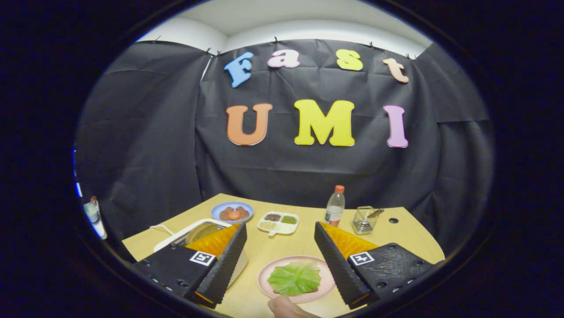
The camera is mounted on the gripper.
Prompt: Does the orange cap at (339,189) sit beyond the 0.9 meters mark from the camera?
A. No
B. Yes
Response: A

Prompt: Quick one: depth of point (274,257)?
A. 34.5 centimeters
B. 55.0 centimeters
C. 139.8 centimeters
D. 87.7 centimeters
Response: A

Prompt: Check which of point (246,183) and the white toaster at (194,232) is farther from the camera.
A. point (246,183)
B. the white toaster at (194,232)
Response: A

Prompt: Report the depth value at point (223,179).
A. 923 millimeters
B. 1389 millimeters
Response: A

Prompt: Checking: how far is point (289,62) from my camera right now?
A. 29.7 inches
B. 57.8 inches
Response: A

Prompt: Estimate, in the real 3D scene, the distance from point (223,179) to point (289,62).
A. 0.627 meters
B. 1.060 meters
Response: B

